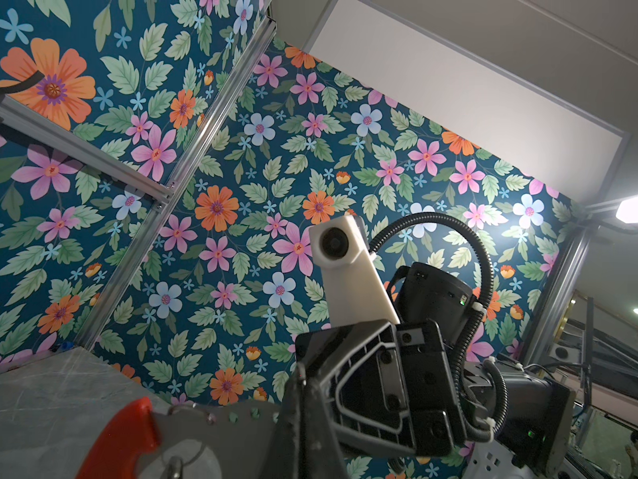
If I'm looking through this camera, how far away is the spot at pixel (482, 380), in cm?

It's about 28.4 cm away.

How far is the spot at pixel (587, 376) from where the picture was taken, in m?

Maybe 0.555 m.

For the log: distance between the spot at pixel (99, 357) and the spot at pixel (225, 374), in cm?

32.6 cm

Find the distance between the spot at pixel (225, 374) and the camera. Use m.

0.681 m from the camera.

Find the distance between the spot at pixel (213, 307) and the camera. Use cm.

About 69.4 cm.

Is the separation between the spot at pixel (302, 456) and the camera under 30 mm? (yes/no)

No.

